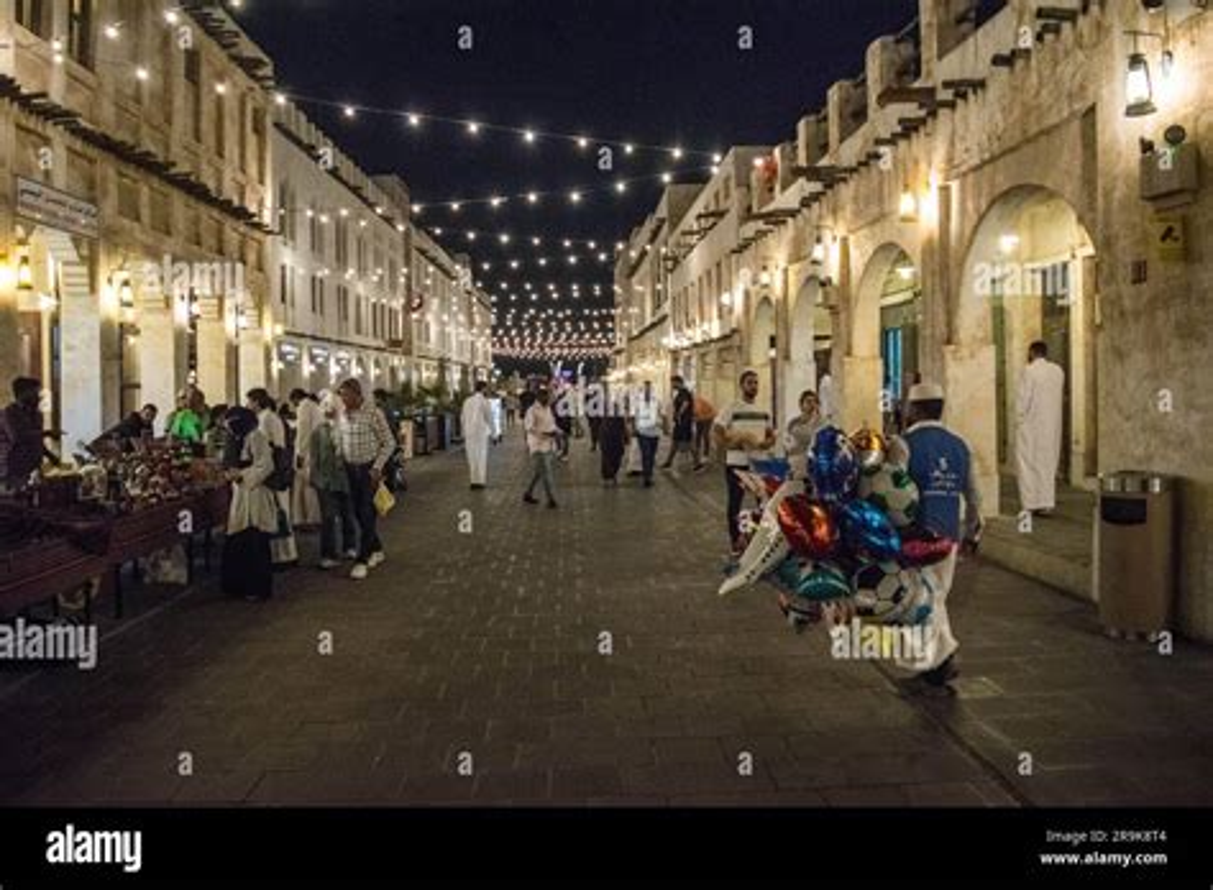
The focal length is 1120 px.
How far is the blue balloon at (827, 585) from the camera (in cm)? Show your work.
Endpoints: (795, 588), (852, 588)
Physical span ≈ 31.2 cm
Span in pixels = 852 − 795 = 57 px
Depth = focal length × physical span / span in pixels = 1120 × 31.2 / 57 = 613.1 cm
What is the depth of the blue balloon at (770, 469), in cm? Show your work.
Endpoints: (749, 465), (791, 470)
Physical span ≈ 27.3 cm
Span in pixels = √((791 − 749)² + (470 − 465)²) = 42 px
Depth = focal length × physical span / span in pixels = 1120 × 27.3 / 42 = 728.0 cm
